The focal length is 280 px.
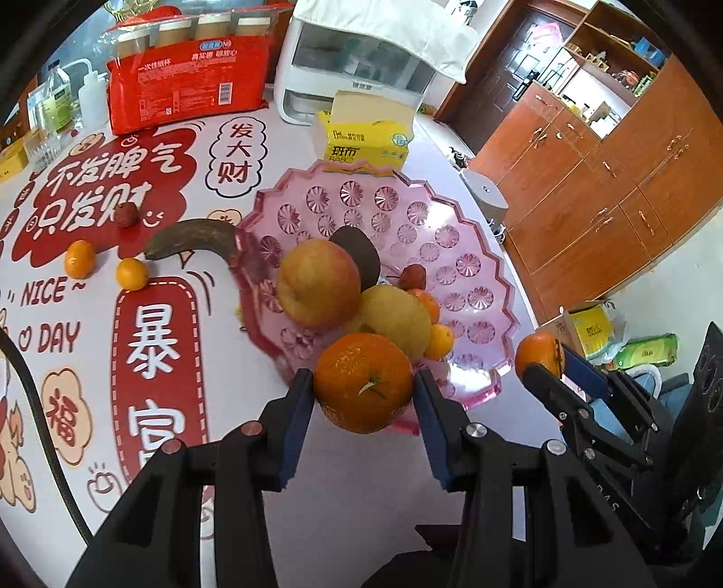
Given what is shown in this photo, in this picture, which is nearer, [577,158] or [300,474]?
[300,474]

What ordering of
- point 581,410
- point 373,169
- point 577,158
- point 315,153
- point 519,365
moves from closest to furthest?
point 581,410 < point 519,365 < point 373,169 < point 315,153 < point 577,158

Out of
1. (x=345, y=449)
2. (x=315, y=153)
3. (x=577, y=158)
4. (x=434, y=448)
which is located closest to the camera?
(x=434, y=448)

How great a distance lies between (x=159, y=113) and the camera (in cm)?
28.1

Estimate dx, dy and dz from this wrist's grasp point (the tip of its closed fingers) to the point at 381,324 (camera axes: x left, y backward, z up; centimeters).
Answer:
(-1.6, -7.2, 2.2)

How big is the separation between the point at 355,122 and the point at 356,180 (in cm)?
14.3

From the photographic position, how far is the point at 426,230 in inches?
12.49

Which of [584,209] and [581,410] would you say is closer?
[581,410]

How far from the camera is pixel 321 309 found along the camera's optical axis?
184 mm

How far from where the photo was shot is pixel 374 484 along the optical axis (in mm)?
209

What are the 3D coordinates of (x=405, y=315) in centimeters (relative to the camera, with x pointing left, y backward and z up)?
(-3.4, -20.5, -0.7)

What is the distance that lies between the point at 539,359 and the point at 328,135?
357 mm

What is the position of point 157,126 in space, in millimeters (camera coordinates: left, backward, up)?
(350, -306, 312)

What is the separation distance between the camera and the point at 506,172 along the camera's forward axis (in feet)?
5.28

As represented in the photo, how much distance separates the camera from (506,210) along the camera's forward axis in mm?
1186

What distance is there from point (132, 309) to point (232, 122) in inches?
13.87

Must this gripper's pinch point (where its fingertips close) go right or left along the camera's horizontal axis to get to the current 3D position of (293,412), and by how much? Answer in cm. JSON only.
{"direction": "left", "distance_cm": 2.2}

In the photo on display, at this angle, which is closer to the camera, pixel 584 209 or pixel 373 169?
pixel 373 169

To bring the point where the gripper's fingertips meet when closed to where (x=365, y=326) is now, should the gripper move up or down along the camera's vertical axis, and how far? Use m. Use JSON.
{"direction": "up", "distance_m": 0.020}

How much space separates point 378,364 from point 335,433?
14.4cm

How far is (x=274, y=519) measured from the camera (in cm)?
16.9

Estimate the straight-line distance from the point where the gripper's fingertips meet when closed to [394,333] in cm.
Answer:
7.6

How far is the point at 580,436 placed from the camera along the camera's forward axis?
98 mm

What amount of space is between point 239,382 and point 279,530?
0.13 m

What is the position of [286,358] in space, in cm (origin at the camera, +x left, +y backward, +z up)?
(4.6, -16.9, -3.2)

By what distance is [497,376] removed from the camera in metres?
0.21

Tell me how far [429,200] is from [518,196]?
5.620 feet
